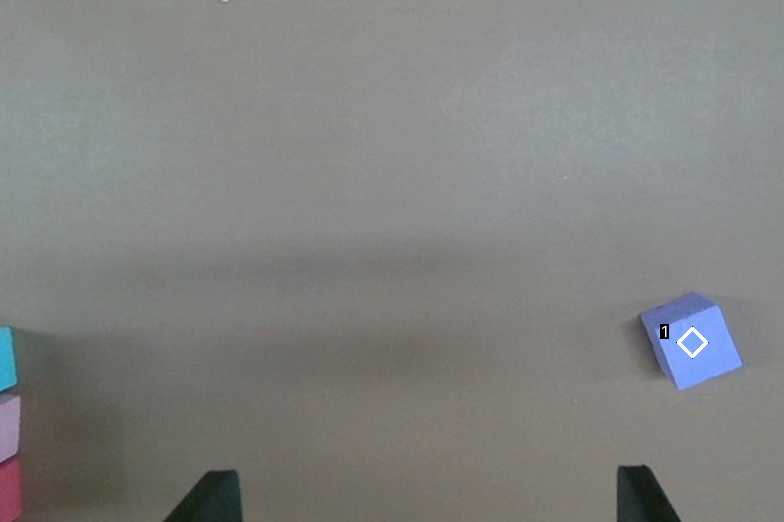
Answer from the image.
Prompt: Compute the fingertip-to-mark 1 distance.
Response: 43.4 cm

